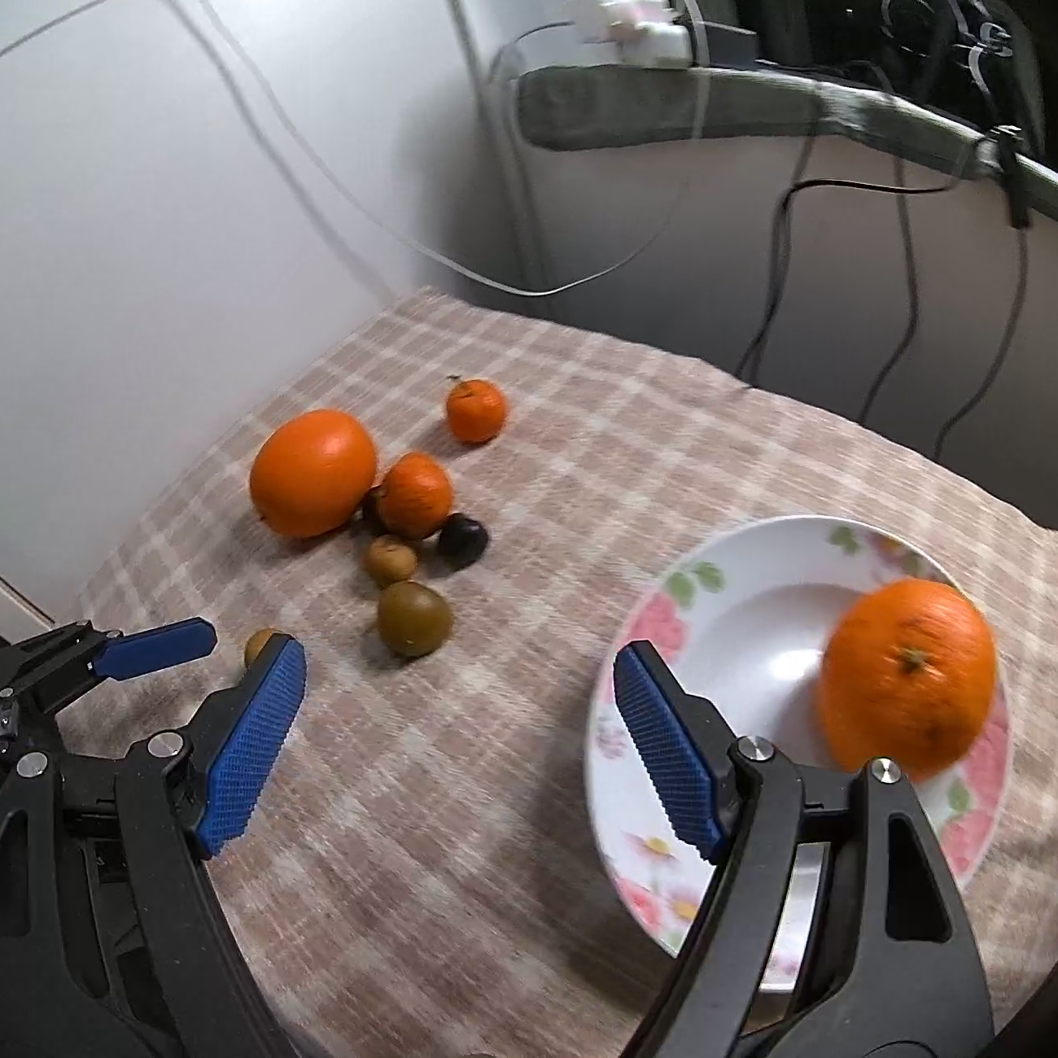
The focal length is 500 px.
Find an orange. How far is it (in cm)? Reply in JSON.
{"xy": [310, 475], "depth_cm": 26.7}
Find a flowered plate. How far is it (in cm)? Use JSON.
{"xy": [744, 615], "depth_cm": 17.7}
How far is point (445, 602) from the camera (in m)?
0.234
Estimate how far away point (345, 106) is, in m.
0.320
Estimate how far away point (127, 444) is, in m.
0.329
